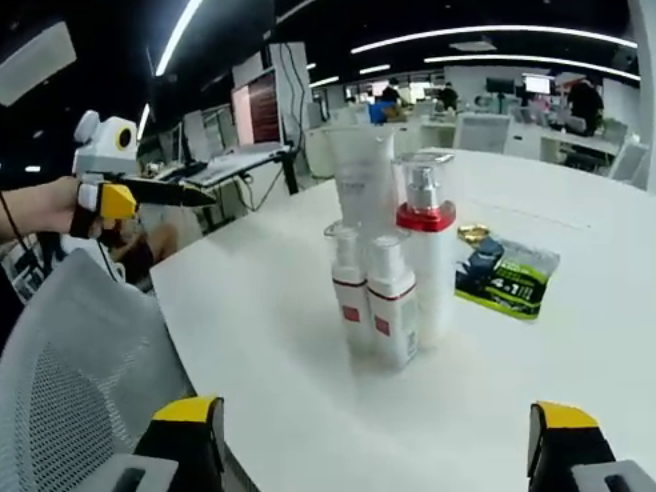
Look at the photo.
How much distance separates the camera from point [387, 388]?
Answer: approx. 21 cm
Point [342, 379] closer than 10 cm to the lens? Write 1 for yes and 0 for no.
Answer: 0
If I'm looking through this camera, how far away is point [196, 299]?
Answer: approx. 40 cm
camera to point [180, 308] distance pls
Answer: approx. 38 cm
